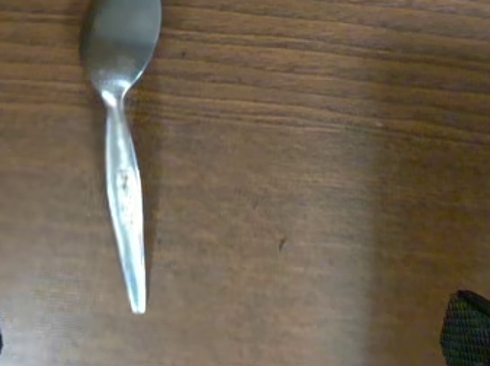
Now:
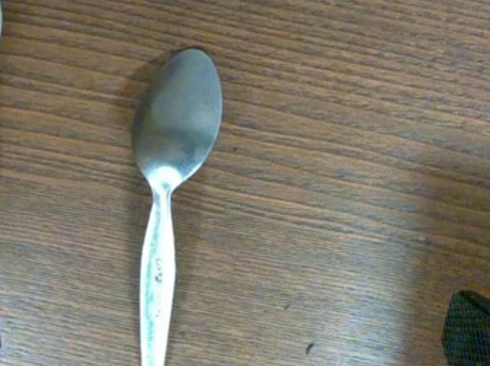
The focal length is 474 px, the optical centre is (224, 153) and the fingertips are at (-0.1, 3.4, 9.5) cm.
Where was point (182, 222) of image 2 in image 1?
[144, 133]
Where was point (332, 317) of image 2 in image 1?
[299, 211]
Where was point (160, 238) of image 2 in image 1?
[120, 150]
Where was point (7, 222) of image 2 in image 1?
out of view
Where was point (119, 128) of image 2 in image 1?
[70, 47]
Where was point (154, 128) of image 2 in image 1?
[100, 43]
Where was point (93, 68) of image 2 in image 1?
out of view
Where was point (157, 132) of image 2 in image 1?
[103, 47]
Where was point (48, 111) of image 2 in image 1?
[0, 38]
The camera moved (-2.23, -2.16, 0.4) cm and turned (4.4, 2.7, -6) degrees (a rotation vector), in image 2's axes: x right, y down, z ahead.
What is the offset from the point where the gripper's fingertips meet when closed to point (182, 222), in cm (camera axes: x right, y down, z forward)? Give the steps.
In image 1: (144, 133)
Lens distortion: small
Corrected for the turn = (144, 133) rotated by (-4.4, -2.7, 6) degrees = (122, 160)
Parallax in y = 160 − 222 = -62 px
Pixels from centre = 160 − 153 = 7 px
Depth = (focal length × move down − pixels from centre × move ahead) / parallax = (474 × (-2.16) − 7 × 0.4) / (-62) = (-1023.84 − 2.8) / (-62) = -1026.64 / (-62) = 16.6 cm
Right of the camera = (x − centre x) × depth / focal length = (182 − 224) × 16.6 / 474 = -1.5 cm
Down from the camera = (y − centre y) × depth / focal length = (222 − 153) × 16.6 / 474 = 2.4 cm
Offset = (right, down, depth) − fingertips = (-1.5, 2.4, 16.6) − (-0.1, 3.4, 9.5) = (-1.4, -1.0, 7.1) cm
Between the fingers? no
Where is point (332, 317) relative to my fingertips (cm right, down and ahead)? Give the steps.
In image 1: (299, 211)
Lens distortion: small
Corrected for the turn = (299, 211) rotated by (-4.4, -2.7, 6) degrees = (269, 254)
Parallax in x = 269 − 332 = -63 px
Pixels from centre = 269 − 224 = 45 px
Depth = (focal length × move right − pixels from centre × move ahead) / parallax = (474 × (-2.23) − 45 × 0.4) / (-63) = (-1057.02 − 18) / (-63) = -1075.02 / (-63) = 17.1 cm
Right of the camera = (x − centre x) × depth / focal length = (332 − 224) × 17.1 / 474 = 3.9 cm
Down from the camera = (y − centre y) × depth / focal length = (317 − 153) × 17.1 / 474 = 5.9 cm
Offset = (right, down, depth) − fingertips = (3.9, 5.9, 17.1) − (-0.1, 3.4, 9.5) = (4.0, 2.5, 7.6) cm
Between the fingers? no
